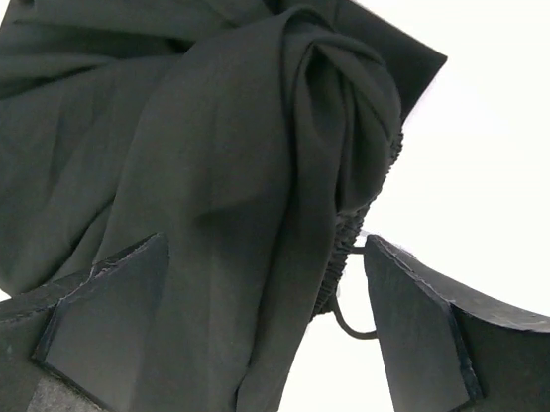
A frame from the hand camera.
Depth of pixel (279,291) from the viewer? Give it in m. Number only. 0.186
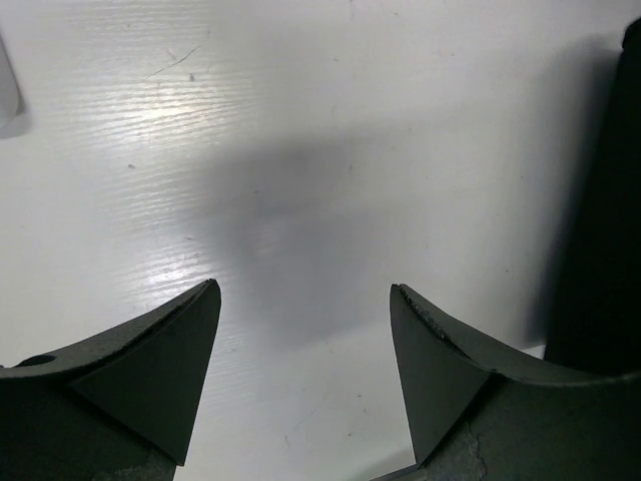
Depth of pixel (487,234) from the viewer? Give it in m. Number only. 0.309
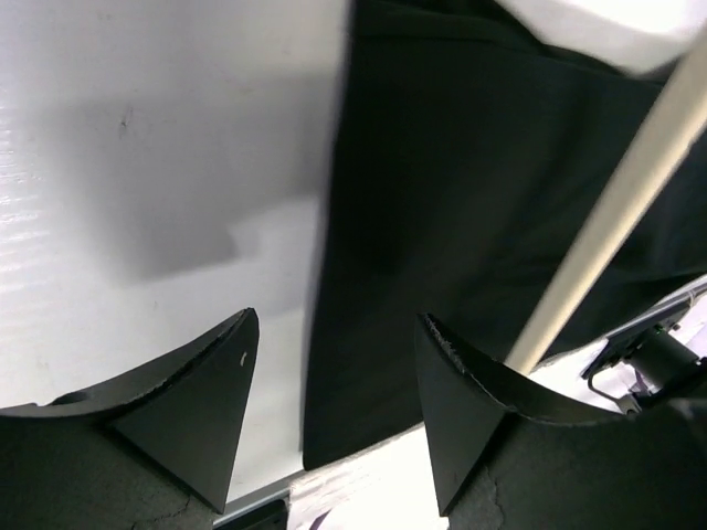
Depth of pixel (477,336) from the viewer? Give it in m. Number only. 0.297
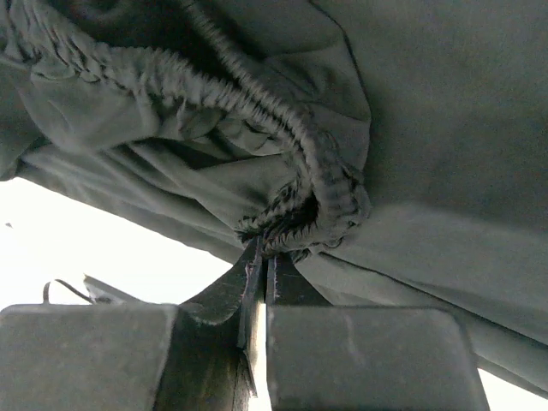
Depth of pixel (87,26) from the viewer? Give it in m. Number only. 0.153
